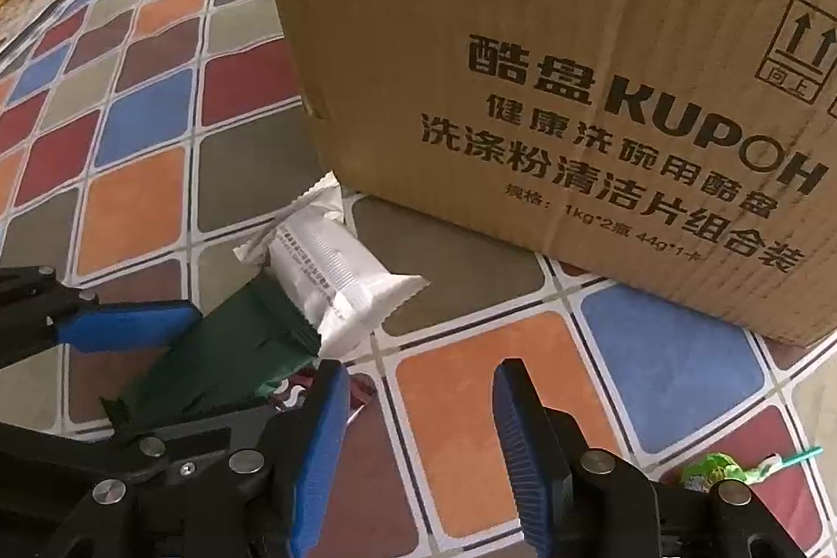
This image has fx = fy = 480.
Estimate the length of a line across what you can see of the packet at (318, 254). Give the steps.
Real size ≈ 5.7 cm
Endpoints: (281, 210), (379, 325)
Size in the image = √((379 − 281)² + (325 − 210)²) = 151 px
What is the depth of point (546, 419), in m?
0.09
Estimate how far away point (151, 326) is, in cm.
15.5
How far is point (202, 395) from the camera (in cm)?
14.7
